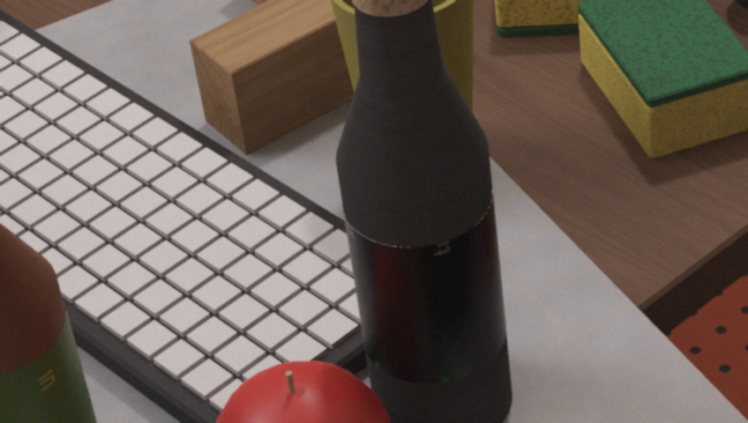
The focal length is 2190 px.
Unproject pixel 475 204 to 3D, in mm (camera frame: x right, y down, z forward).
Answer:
(39, -3, 847)

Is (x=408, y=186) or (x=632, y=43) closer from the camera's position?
(x=408, y=186)

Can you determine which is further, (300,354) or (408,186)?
(300,354)

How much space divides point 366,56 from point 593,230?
9.40 inches

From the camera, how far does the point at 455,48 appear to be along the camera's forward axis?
988 millimetres

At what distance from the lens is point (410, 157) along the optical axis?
0.826 m

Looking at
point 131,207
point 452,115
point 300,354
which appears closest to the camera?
point 452,115

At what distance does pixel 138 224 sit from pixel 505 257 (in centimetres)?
17.4

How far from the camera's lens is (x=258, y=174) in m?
1.052

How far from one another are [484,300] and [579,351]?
0.306ft

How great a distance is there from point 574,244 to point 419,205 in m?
0.193

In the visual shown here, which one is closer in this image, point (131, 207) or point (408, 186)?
point (408, 186)

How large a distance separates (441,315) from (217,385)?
12.2 centimetres

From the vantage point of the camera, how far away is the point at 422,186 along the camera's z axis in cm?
83.0

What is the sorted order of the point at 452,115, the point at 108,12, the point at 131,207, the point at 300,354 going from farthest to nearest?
the point at 108,12 → the point at 131,207 → the point at 300,354 → the point at 452,115

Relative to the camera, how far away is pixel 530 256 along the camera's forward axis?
1008 mm

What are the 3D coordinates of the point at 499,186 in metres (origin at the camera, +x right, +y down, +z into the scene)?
(0.060, -0.012, 1.048)

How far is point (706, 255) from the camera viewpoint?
996 mm

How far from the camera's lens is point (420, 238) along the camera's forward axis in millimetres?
844

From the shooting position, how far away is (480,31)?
3.757ft

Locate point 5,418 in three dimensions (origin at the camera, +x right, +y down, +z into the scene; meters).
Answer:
(-0.144, 0.081, 0.857)

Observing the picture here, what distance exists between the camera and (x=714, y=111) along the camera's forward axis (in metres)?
1.043

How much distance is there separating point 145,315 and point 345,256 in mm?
94
